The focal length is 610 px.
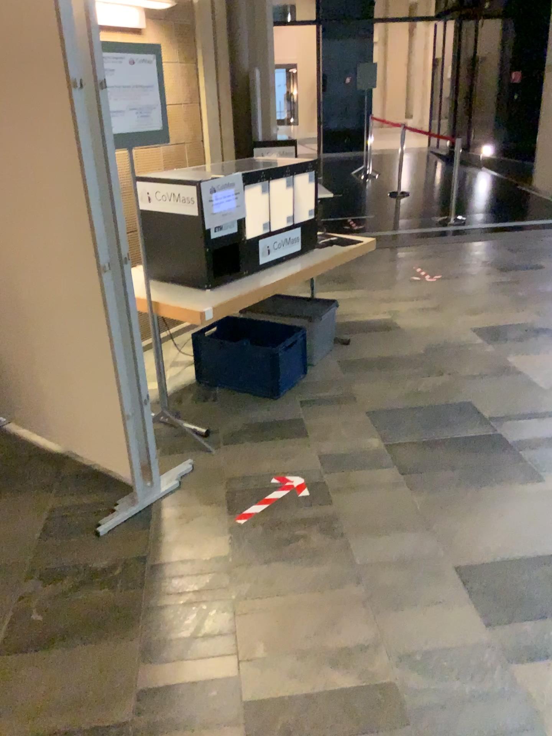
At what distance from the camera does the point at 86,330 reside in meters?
2.39

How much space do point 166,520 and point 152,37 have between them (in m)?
3.00

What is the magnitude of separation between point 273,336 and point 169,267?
0.85 metres

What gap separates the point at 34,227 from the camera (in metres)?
2.39

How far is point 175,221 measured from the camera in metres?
2.93

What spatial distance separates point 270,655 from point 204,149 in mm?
3594

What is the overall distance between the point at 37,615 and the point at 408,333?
307cm

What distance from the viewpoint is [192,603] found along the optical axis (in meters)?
2.08

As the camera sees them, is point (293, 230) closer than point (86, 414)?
No

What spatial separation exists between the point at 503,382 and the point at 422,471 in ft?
3.67

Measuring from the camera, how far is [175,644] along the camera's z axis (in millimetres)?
1931

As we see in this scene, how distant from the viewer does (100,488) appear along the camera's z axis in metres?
2.73

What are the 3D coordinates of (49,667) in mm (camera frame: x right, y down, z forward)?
(-693, 942, 1877)

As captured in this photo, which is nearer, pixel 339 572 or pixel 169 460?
pixel 339 572

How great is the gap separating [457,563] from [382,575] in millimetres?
282

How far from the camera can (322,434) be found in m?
3.12

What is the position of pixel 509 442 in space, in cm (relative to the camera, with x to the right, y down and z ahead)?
(114, 40, 297)

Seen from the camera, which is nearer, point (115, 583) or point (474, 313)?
point (115, 583)

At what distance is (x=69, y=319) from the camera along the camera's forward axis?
8.02ft

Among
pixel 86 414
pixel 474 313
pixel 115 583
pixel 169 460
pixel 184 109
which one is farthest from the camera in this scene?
pixel 474 313

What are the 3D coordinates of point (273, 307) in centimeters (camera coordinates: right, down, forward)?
(-1, -34, 398)

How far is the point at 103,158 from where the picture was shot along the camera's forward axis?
2.19 metres

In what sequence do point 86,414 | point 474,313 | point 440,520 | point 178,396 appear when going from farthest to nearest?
point 474,313 → point 178,396 → point 86,414 → point 440,520
